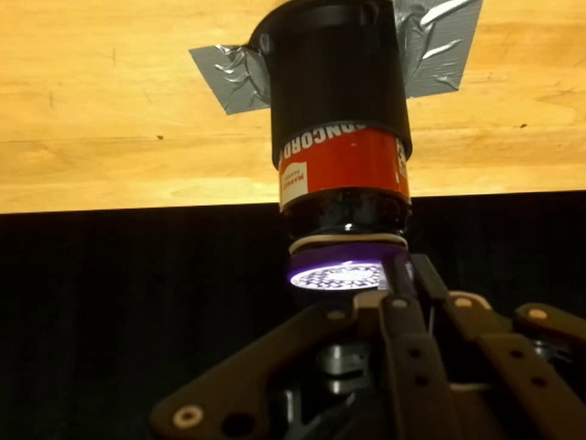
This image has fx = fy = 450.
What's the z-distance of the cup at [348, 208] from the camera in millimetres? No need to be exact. Roughly 213 mm
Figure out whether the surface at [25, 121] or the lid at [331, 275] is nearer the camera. The lid at [331, 275]
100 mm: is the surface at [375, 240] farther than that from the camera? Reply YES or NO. YES
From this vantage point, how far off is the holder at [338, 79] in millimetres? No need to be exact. Roughly 228 mm
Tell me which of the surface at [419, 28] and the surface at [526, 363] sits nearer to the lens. The surface at [526, 363]
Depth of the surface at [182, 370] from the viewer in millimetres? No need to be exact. Roughly 697 mm
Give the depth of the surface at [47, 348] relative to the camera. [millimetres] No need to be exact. Roughly 714 mm
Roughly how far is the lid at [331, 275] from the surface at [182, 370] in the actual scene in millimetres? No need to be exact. Roughly 542 mm
